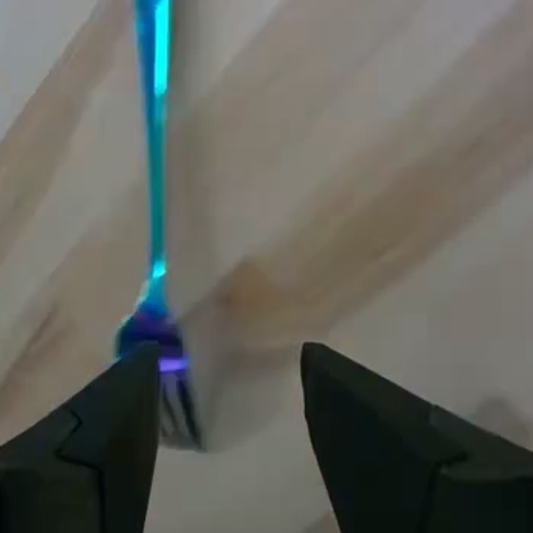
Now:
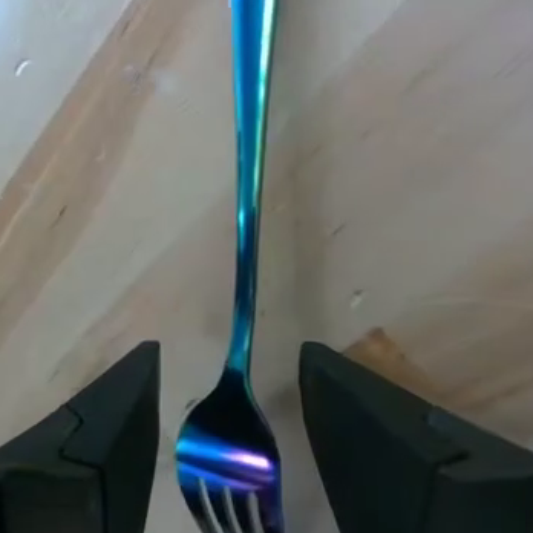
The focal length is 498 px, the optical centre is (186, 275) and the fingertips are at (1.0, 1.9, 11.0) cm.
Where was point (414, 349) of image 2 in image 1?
[268, 270]
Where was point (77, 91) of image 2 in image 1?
[31, 104]
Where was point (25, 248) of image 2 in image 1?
out of view
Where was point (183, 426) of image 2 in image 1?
[115, 343]
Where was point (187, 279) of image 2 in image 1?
[114, 239]
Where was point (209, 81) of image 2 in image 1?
[126, 95]
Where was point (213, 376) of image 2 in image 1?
[137, 305]
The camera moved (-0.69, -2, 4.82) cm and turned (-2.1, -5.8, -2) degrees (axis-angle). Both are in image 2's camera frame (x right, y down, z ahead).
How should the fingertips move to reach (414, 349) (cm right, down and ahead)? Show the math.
In image 1: (268, 270)
Lens distortion: small
Corrected for the turn = (268, 270) rotated by (2.1, 5.8, 2) degrees = (321, 255)
Disparity in y = 255 - 349 = -94 px
Pixels from centre = 255 - 275 = -20 px
Depth = (focal length × move down - pixels from centre × move ahead) / disparity = (498 × (-2) - (-20) × 4.82) / (-94) = (-996 - (-96.4)) / (-94) = -899.6 / (-94) = 9.6 cm
Right of the camera = (x - centre x) × depth / focal length = (414 - 186) × 9.6 / 498 = 4.4 cm
Down from the camera = (y - centre y) × depth / focal length = (349 - 275) × 9.6 / 498 = 1.4 cm
Offset = (right, down, depth) - fingertips = (4.4, 1.4, 9.6) - (1.0, 1.9, 11.0) = (3.4, -0.5, -1.4) cm
Between the fingers? maybe
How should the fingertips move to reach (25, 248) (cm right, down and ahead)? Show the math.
In image 1: out of view, so can't triangulate
Depth by eye ≈ 14.0 cm
Right of the camera = (x - centre x) × depth / focal length = (25 - 186) × 14.0 / 498 = -4.5 cm
Down from the camera = (y - centre y) × depth / focal length = (248 - 275) × 14.0 / 498 = -0.8 cm
Offset = (right, down, depth) - fingertips = (-4.5, -0.8, 14.0) - (1.0, 1.9, 11.0) = (-5.5, -2.7, 3.0) cm
Between the fingers? no
